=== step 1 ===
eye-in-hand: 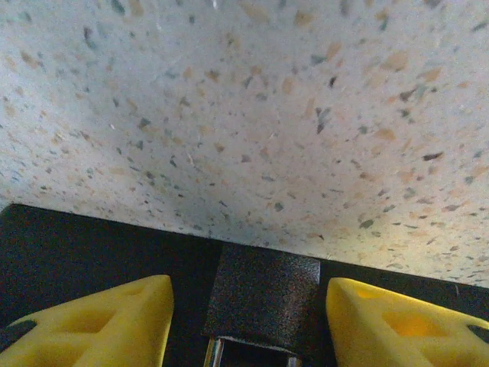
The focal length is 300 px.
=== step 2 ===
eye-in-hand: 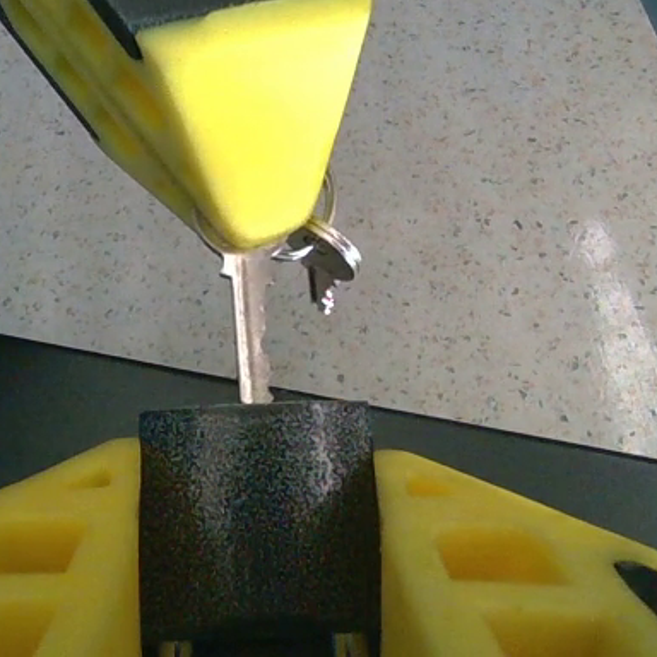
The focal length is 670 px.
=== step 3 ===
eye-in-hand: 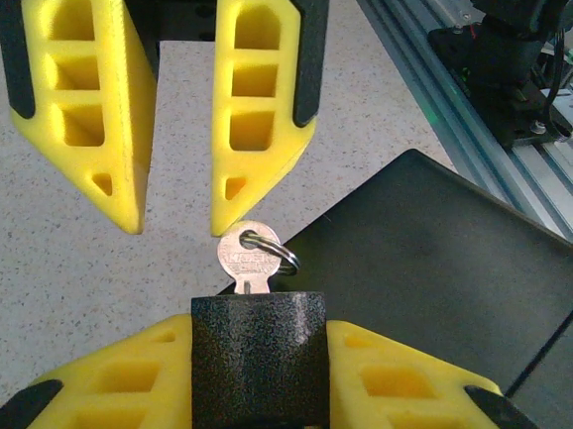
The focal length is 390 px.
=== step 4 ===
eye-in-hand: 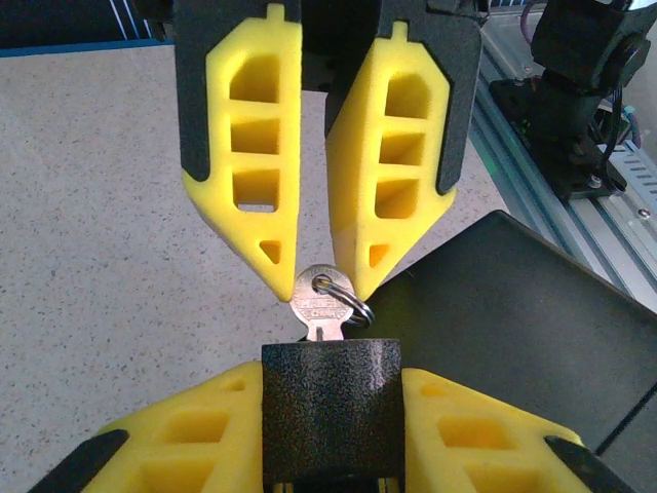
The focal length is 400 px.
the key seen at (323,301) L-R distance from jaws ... left 3 mm
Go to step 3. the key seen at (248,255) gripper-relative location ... left 3 mm, then up 16 mm, then forward 14 mm
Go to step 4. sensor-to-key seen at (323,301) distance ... 98 mm
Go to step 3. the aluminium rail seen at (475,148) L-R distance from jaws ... right 213 mm
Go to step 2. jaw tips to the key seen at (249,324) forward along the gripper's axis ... 17 mm
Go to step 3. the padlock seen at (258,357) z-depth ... 82 mm
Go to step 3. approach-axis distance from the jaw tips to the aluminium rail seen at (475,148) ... 303 mm
